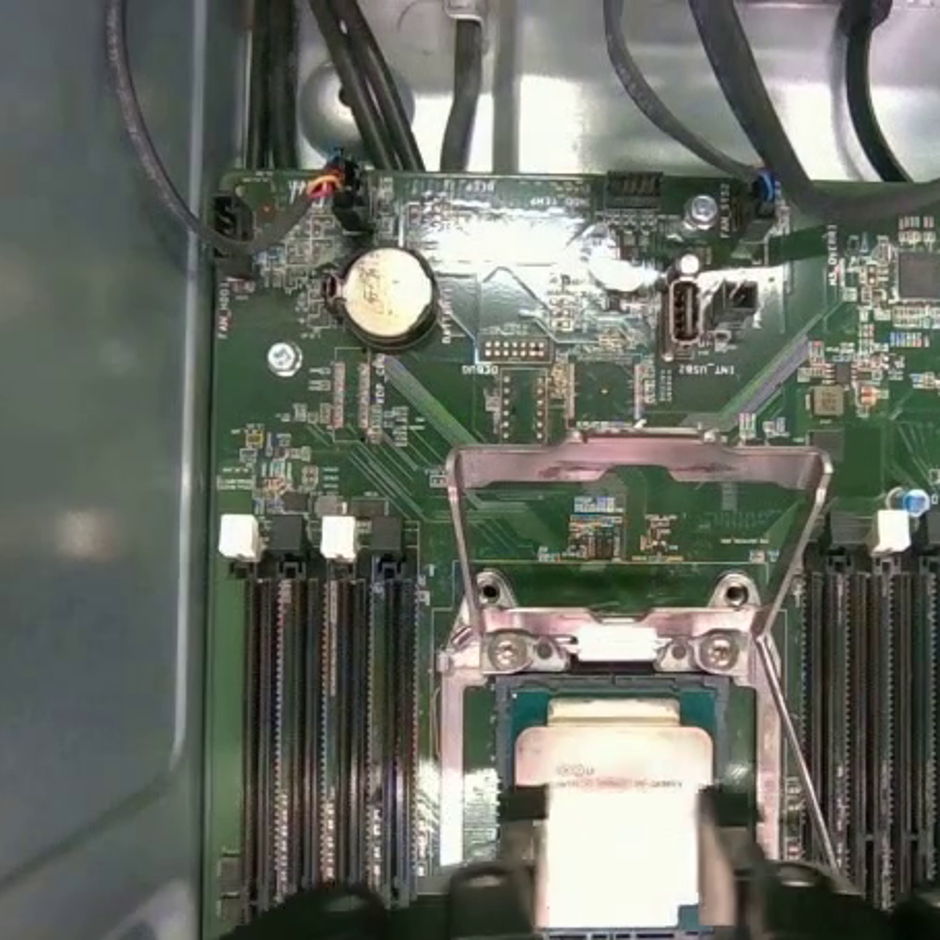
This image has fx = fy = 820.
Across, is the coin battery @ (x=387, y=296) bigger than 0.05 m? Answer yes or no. No.
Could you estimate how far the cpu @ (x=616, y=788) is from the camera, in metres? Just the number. 0.177
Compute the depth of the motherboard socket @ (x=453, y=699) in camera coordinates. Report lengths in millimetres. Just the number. 183
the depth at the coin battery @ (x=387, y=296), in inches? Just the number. 7.2
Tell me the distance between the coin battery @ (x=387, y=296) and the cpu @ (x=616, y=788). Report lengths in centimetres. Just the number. 11.9
